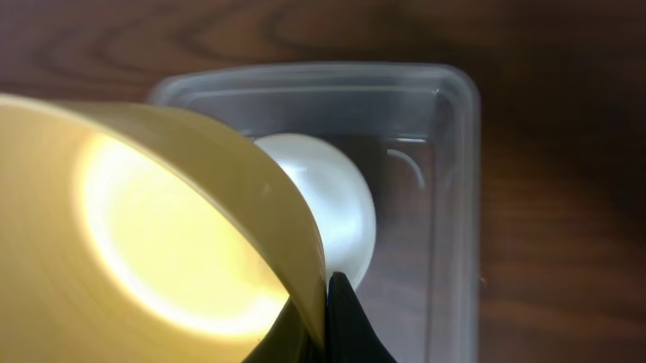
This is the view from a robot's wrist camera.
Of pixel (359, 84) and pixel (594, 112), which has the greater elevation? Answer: pixel (359, 84)
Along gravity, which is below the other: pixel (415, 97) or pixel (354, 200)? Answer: pixel (354, 200)
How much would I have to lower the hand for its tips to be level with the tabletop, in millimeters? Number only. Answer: 159
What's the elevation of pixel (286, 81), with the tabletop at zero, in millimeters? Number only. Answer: 94
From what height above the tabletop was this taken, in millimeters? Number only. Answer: 254
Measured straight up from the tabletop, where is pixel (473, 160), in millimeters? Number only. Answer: 0
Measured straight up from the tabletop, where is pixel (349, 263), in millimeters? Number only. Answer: 53
